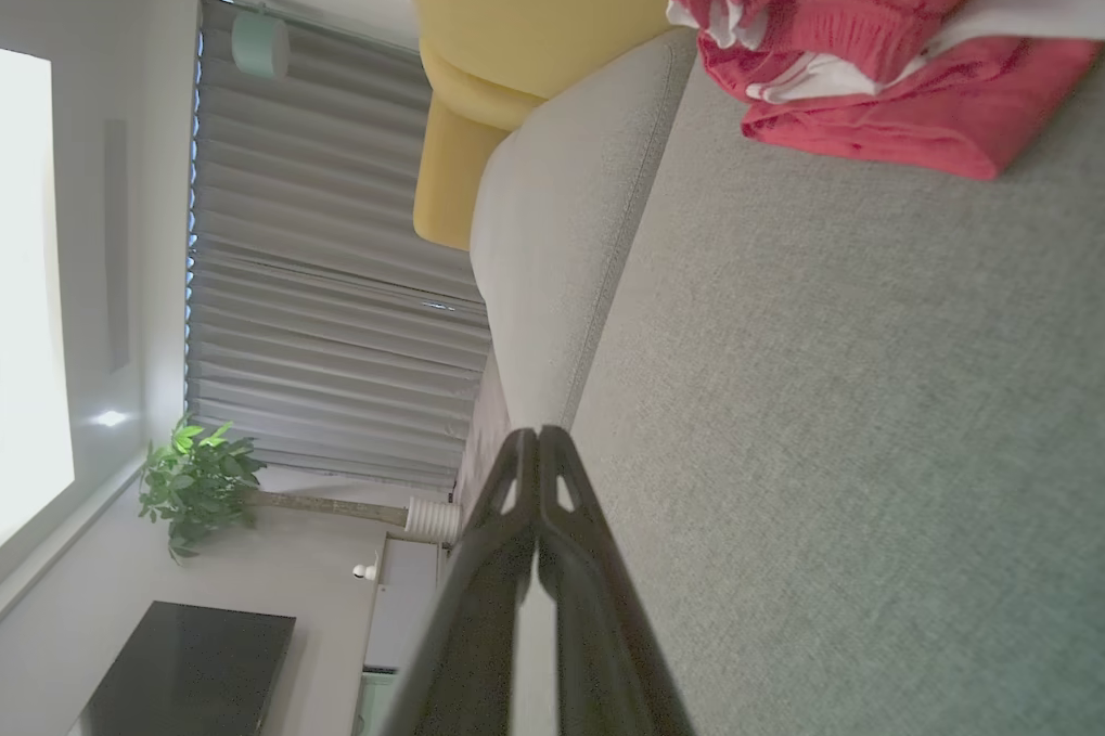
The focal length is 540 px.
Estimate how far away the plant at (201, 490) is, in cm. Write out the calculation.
True size ≈ 64.7 cm
Edges: (172, 434), (221, 526)
Size in the image = √((221 - 172)² + (526 - 434)²) = 104 px
Depth = focal length × true size / size in the image = 540 × 64.7 / 104 = 335.9 cm
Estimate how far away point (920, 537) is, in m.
0.13
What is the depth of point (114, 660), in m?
2.34
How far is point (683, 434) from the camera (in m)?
0.24
